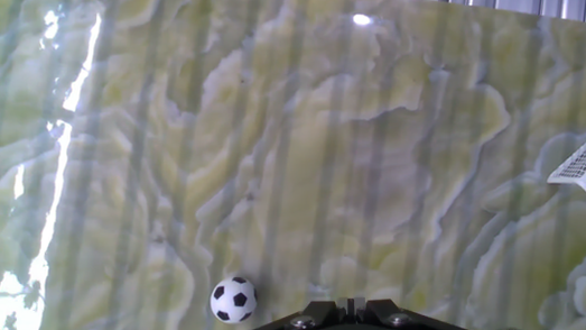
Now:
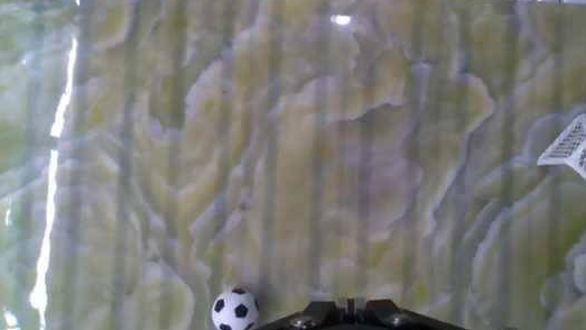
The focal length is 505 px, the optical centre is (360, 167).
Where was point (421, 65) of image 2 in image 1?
[440, 72]
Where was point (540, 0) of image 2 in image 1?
[565, 18]
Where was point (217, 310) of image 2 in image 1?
[217, 296]
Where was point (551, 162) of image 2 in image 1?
[562, 180]
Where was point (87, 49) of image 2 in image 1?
[111, 27]
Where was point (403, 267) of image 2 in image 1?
[404, 272]
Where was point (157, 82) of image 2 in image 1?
[177, 65]
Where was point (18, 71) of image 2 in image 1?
[41, 42]
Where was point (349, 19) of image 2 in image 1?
[372, 20]
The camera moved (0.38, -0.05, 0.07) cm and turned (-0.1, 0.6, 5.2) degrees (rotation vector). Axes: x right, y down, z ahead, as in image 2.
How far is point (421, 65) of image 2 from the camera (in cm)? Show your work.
In image 1: (440, 72)
Lens distortion: small
With the camera's turn undone = (440, 72) rotated by (0.1, -0.6, -5.2) degrees = (426, 65)
Parallax in x = 426 - 421 = 5 px, too small to triangulate
Depth by eye ≈ 42.7 cm
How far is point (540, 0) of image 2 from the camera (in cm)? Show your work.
In image 1: (565, 18)
Lens distortion: small
With the camera's turn undone = (565, 18) rotated by (0.1, -0.6, -5.2) degrees = (545, 0)
Parallax in x = 545 - 540 = 5 px, too small to triangulate
Depth by eye ≈ 43.2 cm
